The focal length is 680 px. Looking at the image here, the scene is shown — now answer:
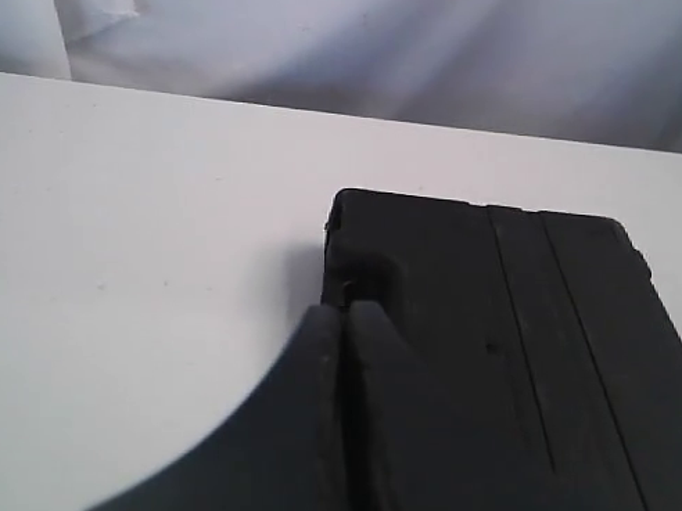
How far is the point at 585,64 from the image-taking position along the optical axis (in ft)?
2.93

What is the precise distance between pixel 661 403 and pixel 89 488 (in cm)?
29.7

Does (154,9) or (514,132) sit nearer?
(154,9)

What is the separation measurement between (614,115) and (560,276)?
1.981 feet

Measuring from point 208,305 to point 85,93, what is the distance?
336 millimetres

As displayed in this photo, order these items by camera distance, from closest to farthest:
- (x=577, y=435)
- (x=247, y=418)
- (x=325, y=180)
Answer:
(x=247, y=418), (x=577, y=435), (x=325, y=180)

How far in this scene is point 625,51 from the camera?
887 millimetres

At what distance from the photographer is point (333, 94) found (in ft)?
2.86

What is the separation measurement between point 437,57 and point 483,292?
52.1cm

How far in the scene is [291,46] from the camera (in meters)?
0.83

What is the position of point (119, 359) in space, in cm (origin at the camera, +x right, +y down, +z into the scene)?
(-13.5, 6.3, 42.4)

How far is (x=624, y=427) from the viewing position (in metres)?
0.35

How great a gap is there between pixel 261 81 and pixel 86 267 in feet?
1.46

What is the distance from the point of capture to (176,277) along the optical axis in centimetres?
48.6

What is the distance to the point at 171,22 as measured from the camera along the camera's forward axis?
2.684ft

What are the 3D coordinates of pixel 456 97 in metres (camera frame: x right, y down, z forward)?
(0.155, -0.212, 0.902)

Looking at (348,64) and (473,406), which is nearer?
(473,406)

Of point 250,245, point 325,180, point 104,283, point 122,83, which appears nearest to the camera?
point 104,283

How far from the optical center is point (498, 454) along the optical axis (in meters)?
0.07

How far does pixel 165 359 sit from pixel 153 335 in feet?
0.07

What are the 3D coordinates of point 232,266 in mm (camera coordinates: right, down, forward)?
(-80, 8, 501)

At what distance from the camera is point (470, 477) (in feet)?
0.22

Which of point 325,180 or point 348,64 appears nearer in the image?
point 325,180
